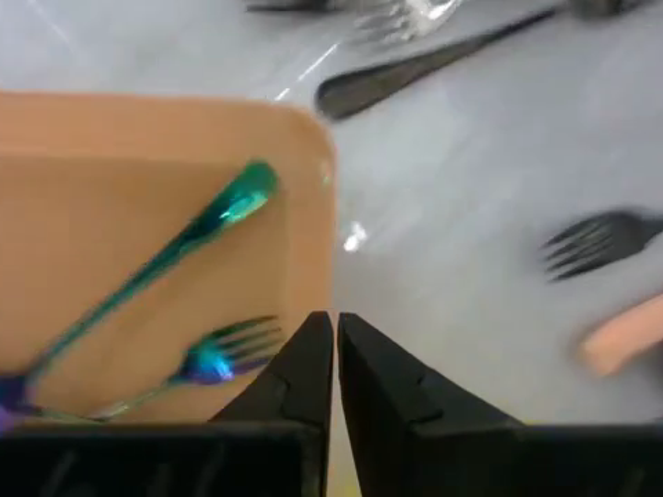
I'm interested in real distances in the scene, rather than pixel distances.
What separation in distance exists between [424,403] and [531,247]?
187mm

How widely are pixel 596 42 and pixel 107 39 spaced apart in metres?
0.23

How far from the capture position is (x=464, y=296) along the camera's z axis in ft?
0.74

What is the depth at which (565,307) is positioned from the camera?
0.764 feet

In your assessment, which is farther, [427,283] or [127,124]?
[427,283]

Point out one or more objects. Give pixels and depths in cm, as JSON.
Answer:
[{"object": "orange mat", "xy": [55, 236], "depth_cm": 19.2}]

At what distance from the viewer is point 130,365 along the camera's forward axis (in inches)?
7.89

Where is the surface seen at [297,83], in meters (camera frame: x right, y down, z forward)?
(-0.016, -0.077, 0.208)

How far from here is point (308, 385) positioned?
0.07 meters

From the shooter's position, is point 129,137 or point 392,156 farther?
point 392,156

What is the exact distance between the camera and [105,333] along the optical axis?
0.20 meters

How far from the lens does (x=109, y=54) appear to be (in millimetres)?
194

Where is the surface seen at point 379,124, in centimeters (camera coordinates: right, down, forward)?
(2.2, -5.8, 21.5)

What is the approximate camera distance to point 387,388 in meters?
0.07

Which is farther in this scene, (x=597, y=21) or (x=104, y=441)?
(x=597, y=21)

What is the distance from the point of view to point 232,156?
0.666 feet

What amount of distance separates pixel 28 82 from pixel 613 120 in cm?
27.9

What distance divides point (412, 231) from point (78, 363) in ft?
0.55
